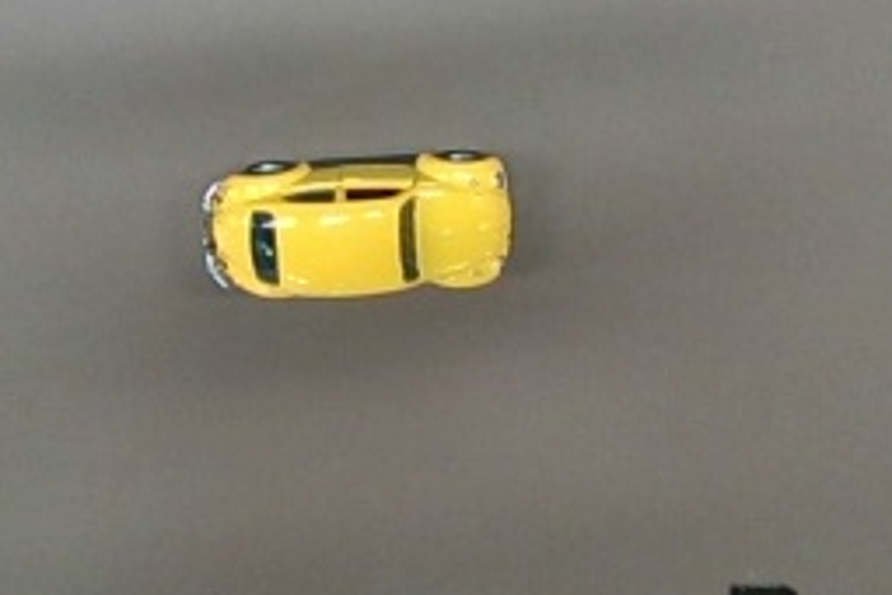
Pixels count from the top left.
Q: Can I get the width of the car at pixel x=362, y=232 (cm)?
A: The car at pixel x=362, y=232 is approximately 4.7 centimetres in width.
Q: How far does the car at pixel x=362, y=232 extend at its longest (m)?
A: Judging from the image, the car at pixel x=362, y=232 is about 0.109 metres long.
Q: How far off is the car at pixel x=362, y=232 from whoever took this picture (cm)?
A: The car at pixel x=362, y=232 lies at roughly 46.2 centimetres from the camera.
